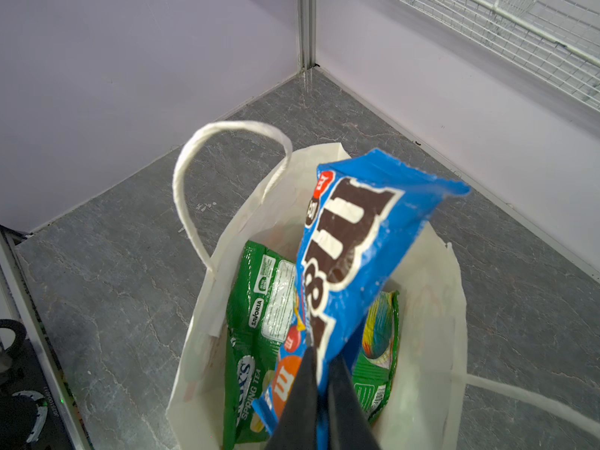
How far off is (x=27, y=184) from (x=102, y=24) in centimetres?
29.4

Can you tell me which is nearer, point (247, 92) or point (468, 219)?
point (468, 219)

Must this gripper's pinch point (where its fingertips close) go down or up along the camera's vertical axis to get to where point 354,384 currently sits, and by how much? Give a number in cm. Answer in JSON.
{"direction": "down", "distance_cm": 7.5}

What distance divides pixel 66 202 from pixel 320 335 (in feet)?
2.19

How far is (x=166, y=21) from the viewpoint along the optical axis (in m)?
0.45

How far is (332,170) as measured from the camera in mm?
94

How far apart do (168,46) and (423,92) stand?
19.60 inches

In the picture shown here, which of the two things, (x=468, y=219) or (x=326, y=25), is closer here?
(x=468, y=219)

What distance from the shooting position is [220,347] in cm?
19.7

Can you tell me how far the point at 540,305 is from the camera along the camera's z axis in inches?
15.26

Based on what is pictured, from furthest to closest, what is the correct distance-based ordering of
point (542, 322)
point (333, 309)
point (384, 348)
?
point (542, 322)
point (384, 348)
point (333, 309)

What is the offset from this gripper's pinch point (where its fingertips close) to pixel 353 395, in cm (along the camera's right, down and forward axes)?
(0.7, -0.4, -2.7)

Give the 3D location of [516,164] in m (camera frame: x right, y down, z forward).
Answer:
(0.399, -0.105, 0.427)

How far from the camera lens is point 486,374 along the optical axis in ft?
1.17

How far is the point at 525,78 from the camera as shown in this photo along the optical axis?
1.151 ft

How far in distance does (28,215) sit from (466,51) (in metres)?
0.84

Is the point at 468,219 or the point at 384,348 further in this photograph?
the point at 468,219

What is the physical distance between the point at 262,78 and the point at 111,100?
327mm

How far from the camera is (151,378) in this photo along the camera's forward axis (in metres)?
0.39

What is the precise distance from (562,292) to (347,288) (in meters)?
0.55

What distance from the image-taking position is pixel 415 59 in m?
0.47

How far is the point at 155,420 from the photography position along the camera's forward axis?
36.6 cm

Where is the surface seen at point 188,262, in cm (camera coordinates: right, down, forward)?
(-18.9, 6.0, 45.5)

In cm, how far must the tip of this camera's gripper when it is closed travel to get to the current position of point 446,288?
12.0

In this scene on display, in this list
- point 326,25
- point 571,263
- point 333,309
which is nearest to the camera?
point 333,309

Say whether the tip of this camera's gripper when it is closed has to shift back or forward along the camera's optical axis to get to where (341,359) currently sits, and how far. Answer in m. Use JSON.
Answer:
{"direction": "back", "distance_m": 0.020}

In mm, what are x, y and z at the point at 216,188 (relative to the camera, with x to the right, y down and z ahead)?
(-162, -68, 513)
